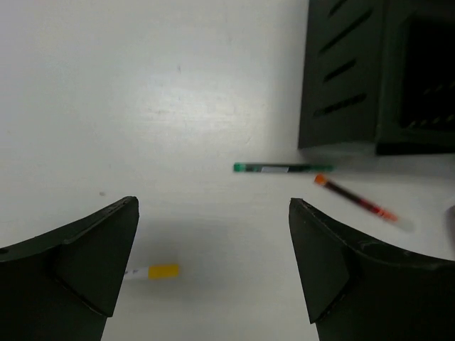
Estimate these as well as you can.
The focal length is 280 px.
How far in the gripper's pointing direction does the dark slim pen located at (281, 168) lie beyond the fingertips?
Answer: 118 millimetres.
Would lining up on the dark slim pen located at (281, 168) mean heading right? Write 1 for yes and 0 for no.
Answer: 1
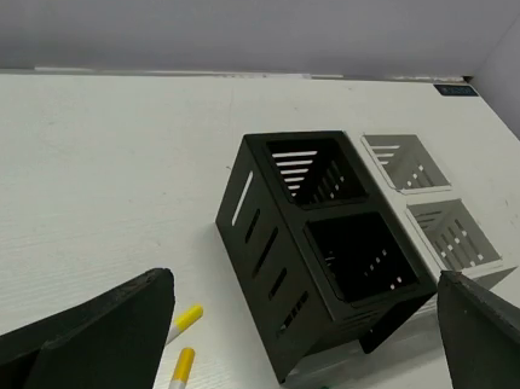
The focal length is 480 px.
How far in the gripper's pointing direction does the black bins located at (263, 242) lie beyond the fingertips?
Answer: 172 millimetres.
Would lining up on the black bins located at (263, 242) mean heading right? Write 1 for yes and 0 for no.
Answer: 0
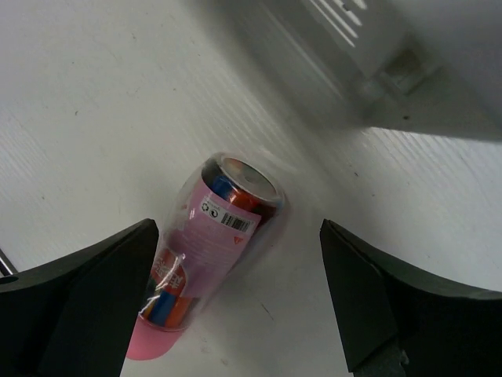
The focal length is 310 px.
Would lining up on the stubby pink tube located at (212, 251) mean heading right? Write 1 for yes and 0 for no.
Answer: 0
